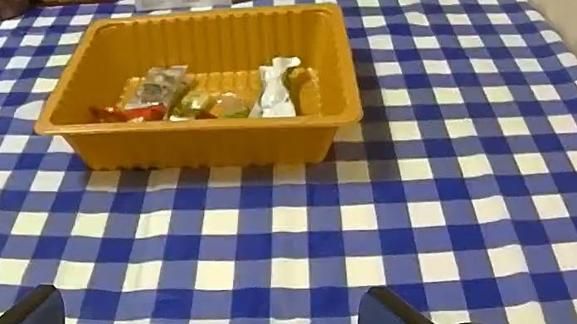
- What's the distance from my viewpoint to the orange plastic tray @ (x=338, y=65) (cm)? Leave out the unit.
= 55.7
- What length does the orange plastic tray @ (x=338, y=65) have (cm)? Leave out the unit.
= 28.0
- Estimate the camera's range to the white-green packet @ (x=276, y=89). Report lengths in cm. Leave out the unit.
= 59.7
